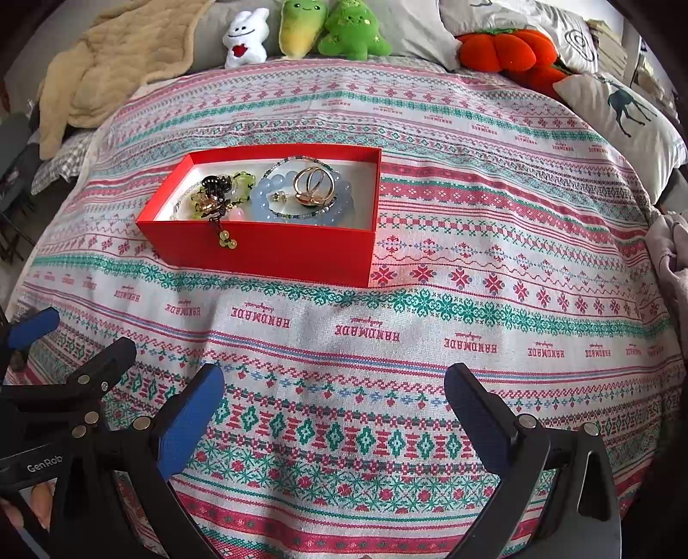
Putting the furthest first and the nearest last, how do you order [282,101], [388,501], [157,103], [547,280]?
[157,103]
[282,101]
[547,280]
[388,501]

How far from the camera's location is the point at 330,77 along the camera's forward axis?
0.32 meters

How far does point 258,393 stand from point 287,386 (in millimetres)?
19

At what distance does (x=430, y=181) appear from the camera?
0.767 ft

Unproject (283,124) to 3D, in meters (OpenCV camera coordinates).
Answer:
(-0.065, -0.202, 0.271)

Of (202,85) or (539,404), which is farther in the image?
(202,85)

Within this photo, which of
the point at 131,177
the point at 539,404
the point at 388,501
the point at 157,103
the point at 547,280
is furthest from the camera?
the point at 157,103

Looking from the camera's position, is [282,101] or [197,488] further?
[282,101]

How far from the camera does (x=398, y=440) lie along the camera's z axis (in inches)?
5.23

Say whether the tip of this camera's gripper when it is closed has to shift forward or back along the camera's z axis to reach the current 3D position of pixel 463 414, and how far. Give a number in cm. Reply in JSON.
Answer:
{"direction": "back", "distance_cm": 4.6}

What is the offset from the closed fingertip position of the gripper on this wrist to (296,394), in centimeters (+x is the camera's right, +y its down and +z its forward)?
(-2.6, 2.9, 2.8)

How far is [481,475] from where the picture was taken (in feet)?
0.37

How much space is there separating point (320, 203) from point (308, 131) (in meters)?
0.15

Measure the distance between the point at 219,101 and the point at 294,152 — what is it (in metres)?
0.30

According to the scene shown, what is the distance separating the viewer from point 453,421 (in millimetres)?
139

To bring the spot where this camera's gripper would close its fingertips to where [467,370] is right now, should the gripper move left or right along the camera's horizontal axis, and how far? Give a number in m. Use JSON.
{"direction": "right", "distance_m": 0.051}

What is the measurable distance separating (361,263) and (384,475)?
0.417ft

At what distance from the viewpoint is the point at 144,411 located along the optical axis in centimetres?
14.1

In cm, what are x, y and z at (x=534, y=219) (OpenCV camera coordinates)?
(20.4, -7.3, 20.9)

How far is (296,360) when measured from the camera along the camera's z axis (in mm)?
166

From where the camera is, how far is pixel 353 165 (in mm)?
192

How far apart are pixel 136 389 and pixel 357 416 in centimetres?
16.5

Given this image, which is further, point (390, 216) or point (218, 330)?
point (390, 216)

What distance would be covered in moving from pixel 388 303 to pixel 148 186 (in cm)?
30.1

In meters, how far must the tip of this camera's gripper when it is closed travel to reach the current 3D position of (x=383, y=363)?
0.04

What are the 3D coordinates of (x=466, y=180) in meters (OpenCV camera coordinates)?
(0.133, -0.113, 0.230)

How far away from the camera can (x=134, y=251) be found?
0.667ft
